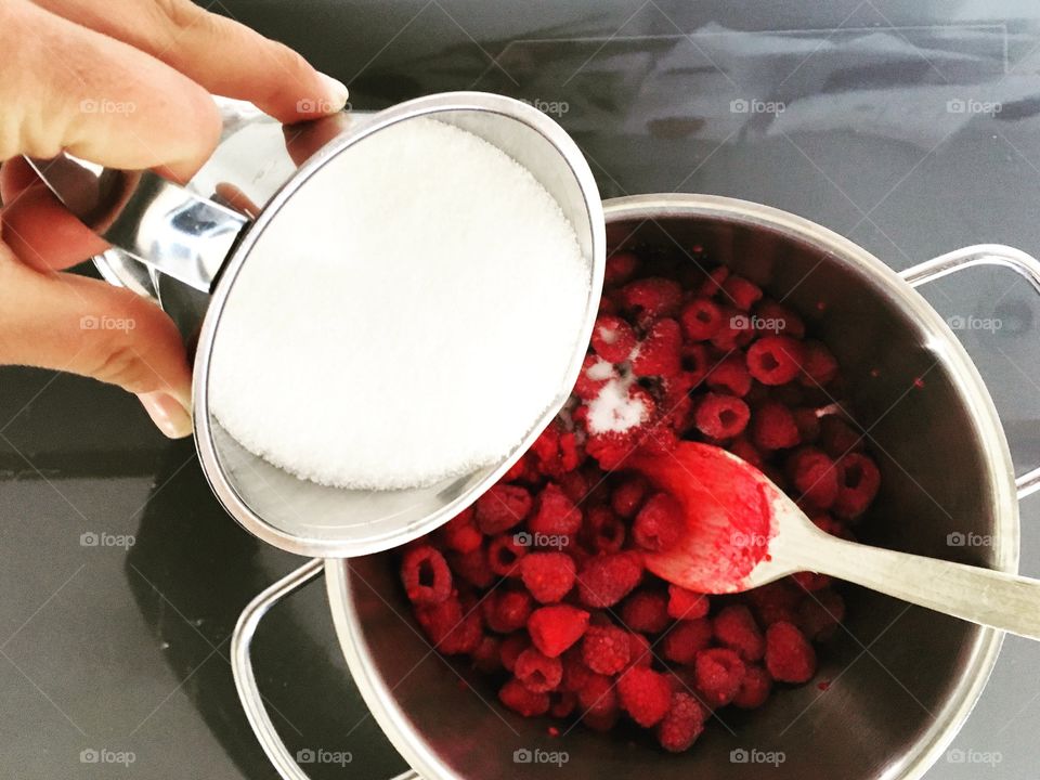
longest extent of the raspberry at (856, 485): 21 mm
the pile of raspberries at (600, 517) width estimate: 161 mm
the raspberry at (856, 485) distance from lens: 407 mm
